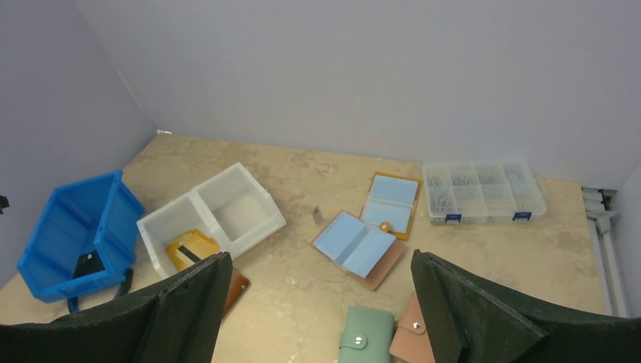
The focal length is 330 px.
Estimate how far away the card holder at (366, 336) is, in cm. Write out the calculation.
Actual span ≈ 7.5 cm
Edge pixels: (341, 334), (391, 337)
Span in the image = √((391 − 341)² + (337 − 334)²) = 50 px
Distance = focal length × actual span ÷ span in the image = 330 × 7.5 ÷ 50 = 49.5 cm
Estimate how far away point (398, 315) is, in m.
0.529
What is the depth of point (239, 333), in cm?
55.1
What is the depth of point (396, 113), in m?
0.678
